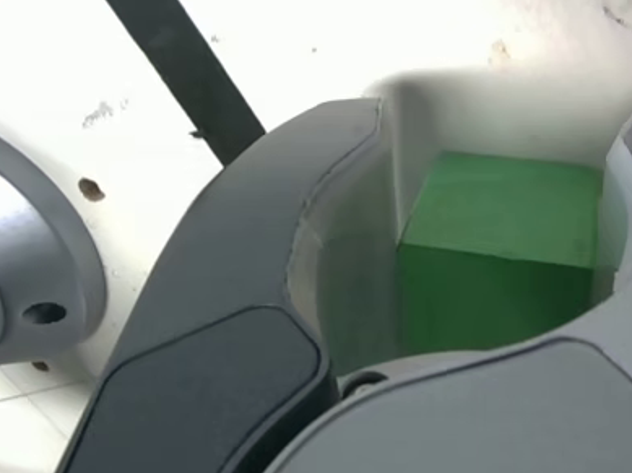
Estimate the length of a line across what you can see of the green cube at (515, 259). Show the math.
True size ≈ 3.7 cm
Opposite edges: (398, 251), (594, 266)
Apparent size = √((594 − 398)² + (266 − 251)²) = 197 px
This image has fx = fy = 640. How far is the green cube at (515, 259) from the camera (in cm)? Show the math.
Distance from the camera = focal length × true size / apparent size = 640 × 3.7 / 197 = 12.0 cm
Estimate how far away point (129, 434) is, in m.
0.06
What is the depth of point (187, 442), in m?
0.06
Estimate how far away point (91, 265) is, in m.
0.22
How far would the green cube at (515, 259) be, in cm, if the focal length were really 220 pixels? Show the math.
Distance from the camera = focal length × true size / apparent size = 220 × 3.7 / 197 = 4.1 cm
